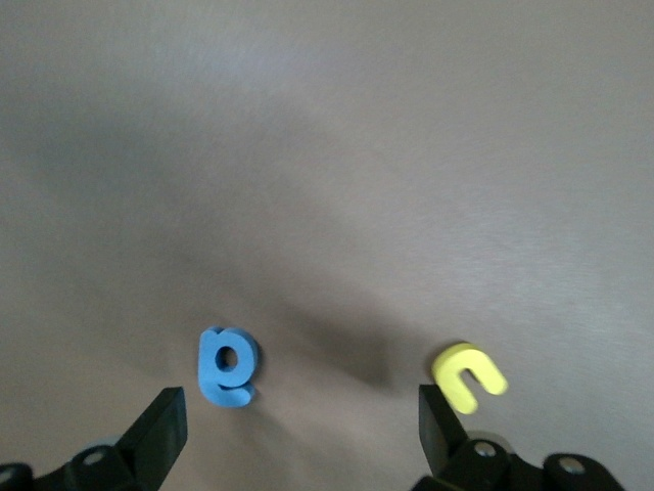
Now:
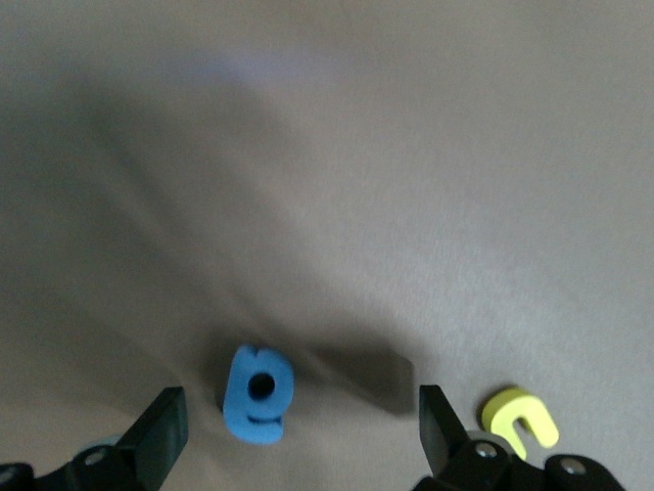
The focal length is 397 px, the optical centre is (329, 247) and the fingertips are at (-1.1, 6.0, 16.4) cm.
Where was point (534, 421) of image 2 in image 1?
[480, 372]
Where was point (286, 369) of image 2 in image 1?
[247, 344]
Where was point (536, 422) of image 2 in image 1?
[482, 373]
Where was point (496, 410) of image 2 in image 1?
[443, 364]
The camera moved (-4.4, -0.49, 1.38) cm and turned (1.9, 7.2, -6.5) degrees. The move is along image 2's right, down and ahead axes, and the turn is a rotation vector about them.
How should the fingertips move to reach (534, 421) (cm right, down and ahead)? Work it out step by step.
Match in image 1: (480, 372)
Lens distortion: small
With the camera's turn undone = (480, 372) rotated by (-1.9, -7.2, 6.5) degrees = (411, 395)
Parallax in x = 411 − 534 = -123 px
Pixels from centre = 411 − 329 = 82 px
Depth = (focal length × move right − pixels from centre × move ahead) ÷ parallax = (397 × (-4.4) − 82 × 1.38) ÷ (-123) = (-1746.8 − 113.16) ÷ (-123) = -1859.96 ÷ (-123) = 15.1 cm
Right of the camera = (x − centre x) × depth ÷ focal length = (534 − 329) × 15.1 ÷ 397 = 7.8 cm
Down from the camera = (y − centre y) × depth ÷ focal length = (421 − 247) × 15.1 ÷ 397 = 6.6 cm
From the fingertips = (right, down, depth) − fingertips = (7.8, 6.6, 15.1) − (-1.1, 6.0, 16.4) = (8.9, 0.6, -1.3) cm
Between the fingers? no
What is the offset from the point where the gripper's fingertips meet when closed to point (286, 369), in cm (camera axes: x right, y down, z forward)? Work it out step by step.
Match in image 1: (247, 344)
Lens distortion: small
With the camera's turn undone = (247, 344) rotated by (-1.9, -7.2, 6.5) degrees = (181, 349)
Parallax in x = 181 − 286 = -105 px
Pixels from centre = 181 − 329 = -148 px
Depth = (focal length × move right − pixels from centre × move ahead) ÷ parallax = (397 × (-4.4) − (-148) × 1.38) ÷ (-105) = (-1746.8 − (-204.24)) ÷ (-105) = -1542.56 ÷ (-105) = 14.7 cm
Right of the camera = (x − centre x) × depth ÷ focal length = (286 − 329) × 14.7 ÷ 397 = -1.6 cm
Down from the camera = (y − centre y) × depth ÷ focal length = (369 − 247) × 14.7 ÷ 397 = 4.5 cm
From the fingertips = (right, down, depth) − fingertips = (-1.6, 4.5, 14.7) − (-1.1, 6.0, 16.4) = (-0.5, -1.5, -1.7) cm
Between the fingers? maybe
